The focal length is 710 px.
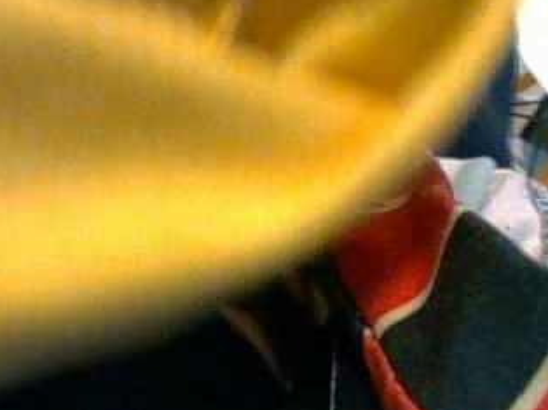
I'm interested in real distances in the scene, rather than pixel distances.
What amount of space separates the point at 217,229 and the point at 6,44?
2.3 centimetres

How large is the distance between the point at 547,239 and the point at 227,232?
33mm

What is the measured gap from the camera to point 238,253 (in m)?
0.065

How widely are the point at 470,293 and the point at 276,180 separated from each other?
2.1cm

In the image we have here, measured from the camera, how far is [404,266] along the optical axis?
0.239 feet

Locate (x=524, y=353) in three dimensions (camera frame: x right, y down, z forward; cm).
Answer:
(2.2, 1.3, 5.9)

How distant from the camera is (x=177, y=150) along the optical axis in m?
0.065

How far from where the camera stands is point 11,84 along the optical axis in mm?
61

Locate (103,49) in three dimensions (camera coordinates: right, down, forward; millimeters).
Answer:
(-14, -13, 61)

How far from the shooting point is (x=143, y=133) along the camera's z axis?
6.4cm

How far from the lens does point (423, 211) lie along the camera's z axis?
74 millimetres

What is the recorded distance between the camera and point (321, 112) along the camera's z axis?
0.227ft

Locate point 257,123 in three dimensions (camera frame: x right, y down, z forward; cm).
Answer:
(-0.1, -0.8, 6.6)

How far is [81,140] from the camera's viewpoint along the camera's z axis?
0.064m

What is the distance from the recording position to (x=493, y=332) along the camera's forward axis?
62 millimetres
